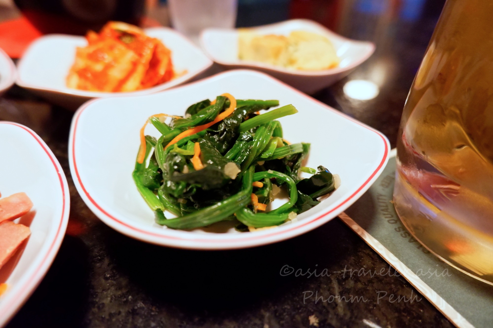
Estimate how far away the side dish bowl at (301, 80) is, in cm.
26.6
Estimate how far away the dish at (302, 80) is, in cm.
26.6
